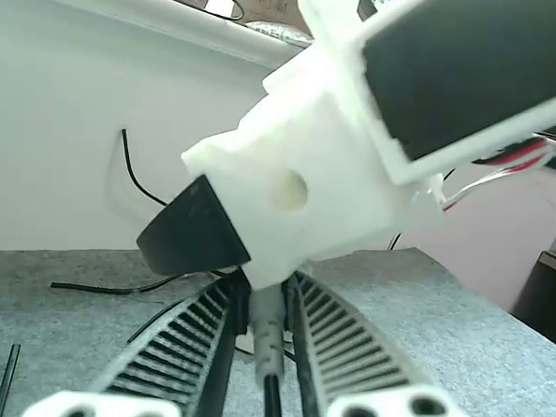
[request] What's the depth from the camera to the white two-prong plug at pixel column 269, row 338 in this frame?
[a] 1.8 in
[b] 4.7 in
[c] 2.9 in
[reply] [b]
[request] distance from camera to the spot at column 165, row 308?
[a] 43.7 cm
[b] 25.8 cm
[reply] [a]
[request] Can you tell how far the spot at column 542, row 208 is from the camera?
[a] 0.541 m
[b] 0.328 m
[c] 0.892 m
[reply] [c]
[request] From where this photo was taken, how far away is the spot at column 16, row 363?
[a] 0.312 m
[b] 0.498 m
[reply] [a]
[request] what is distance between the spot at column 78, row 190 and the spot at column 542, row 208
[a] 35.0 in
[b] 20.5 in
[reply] [a]
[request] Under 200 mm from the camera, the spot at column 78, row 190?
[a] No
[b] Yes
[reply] [a]
